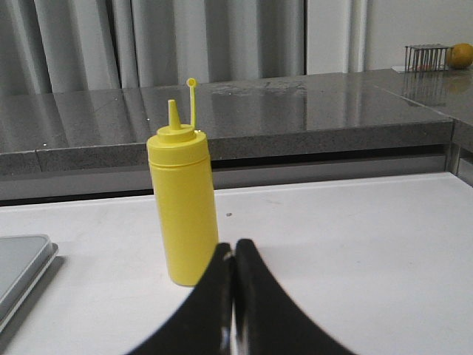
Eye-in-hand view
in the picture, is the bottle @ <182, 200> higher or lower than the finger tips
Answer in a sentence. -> The bottle @ <182, 200> is higher in the picture.
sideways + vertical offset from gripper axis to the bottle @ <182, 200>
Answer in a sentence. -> The gripper should go 5.2 cm to the left and 8.0 cm down.
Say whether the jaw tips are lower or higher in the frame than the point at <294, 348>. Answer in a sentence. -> The jaw tips are higher in the frame.
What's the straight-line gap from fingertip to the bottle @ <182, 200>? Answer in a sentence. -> Right now, the bottle @ <182, 200> is 24.0 cm from the gripper tips.
